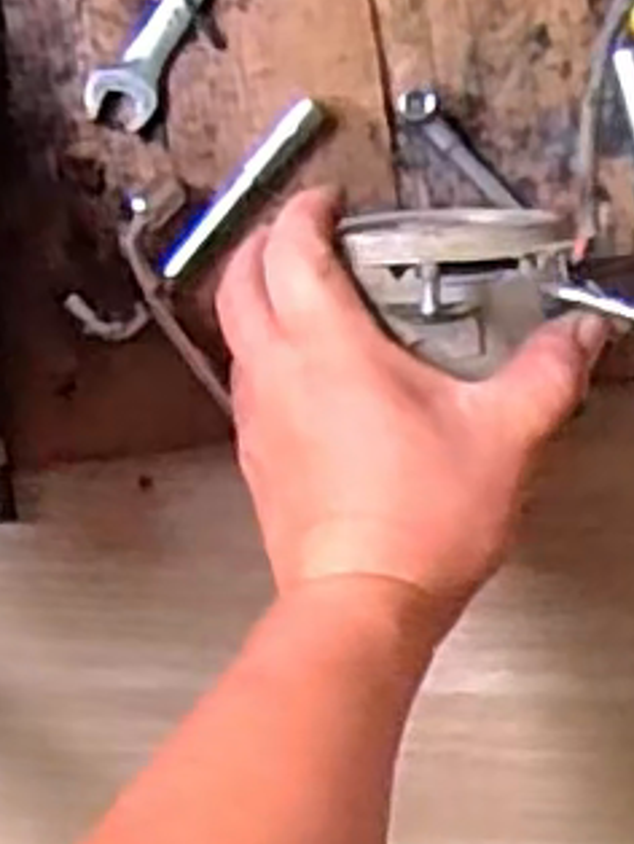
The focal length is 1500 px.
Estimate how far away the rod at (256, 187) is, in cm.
55.4
